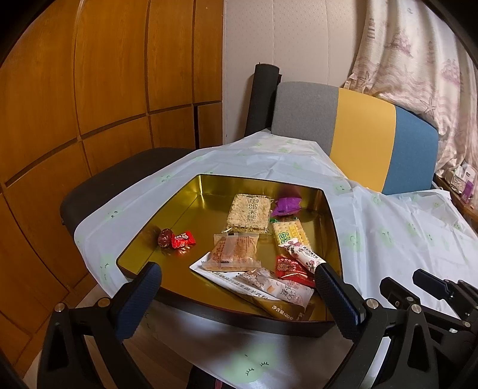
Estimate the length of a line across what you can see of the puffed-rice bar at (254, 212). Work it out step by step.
Physical size ≈ 7.4 cm
Edge pixels: (230, 208), (269, 216)
Size in pixels = √((269 − 230)² + (216 − 208)²) = 40 px
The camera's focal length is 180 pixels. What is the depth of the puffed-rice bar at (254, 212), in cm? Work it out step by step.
Depth = focal length × physical size ÷ size in pixels = 180 × 7.4 ÷ 40 = 33.3 cm
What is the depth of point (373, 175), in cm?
83.1
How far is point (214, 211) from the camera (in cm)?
37.2
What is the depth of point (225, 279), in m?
0.224
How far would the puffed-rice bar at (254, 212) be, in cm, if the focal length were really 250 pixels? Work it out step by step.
Depth = focal length × physical size ÷ size in pixels = 250 × 7.4 ÷ 40 = 46.2 cm
